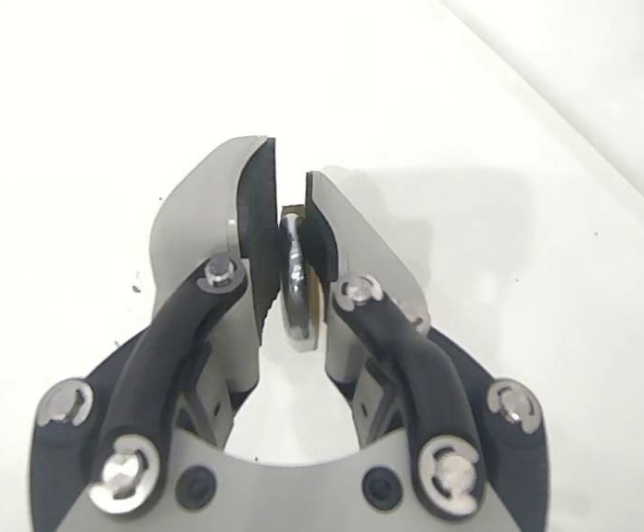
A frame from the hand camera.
Operator: The lock at 296,294 — depth?
Robot: 113 millimetres
Operator: Estimate the distance that separates the lock at 296,294 and the spot at pixel 596,129.
Robot: 117 millimetres
Operator: Which one's further back, the spot at pixel 596,129 or the spot at pixel 230,458?
Robot: the spot at pixel 596,129
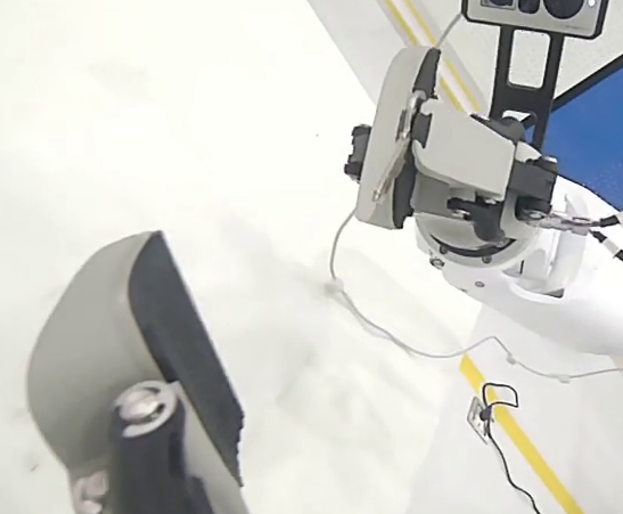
Operator: The small silver metal key at 394,171 — depth?
Robot: 171 millimetres
Operator: Estimate the distance that separates the small silver metal key at 394,171 and the spot at pixel 162,422.
Robot: 110 millimetres
Operator: Which one's further back, the spot at pixel 162,422 or the spot at pixel 297,192?
Robot: the spot at pixel 297,192
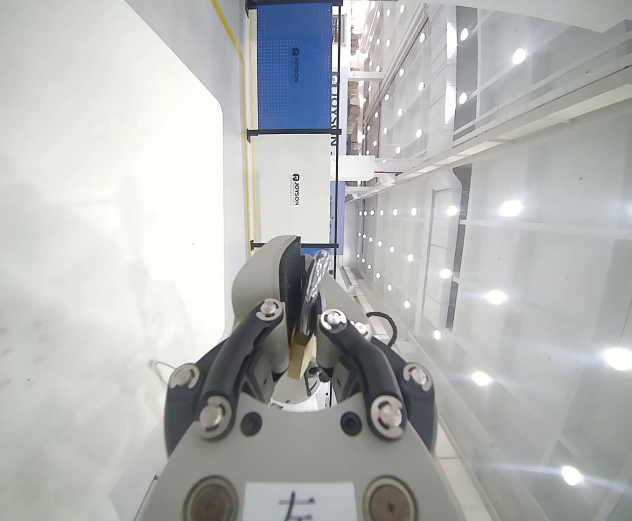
Operator: The spot at pixel 113,283 — depth?
Robot: 272 millimetres
Operator: Estimate the distance that separates the silver shackle at 316,279 and the spot at pixel 426,214.
Robot: 5981 millimetres
Operator: Which one's further back, the spot at pixel 189,423 or the silver shackle at 316,279?
Robot: the silver shackle at 316,279
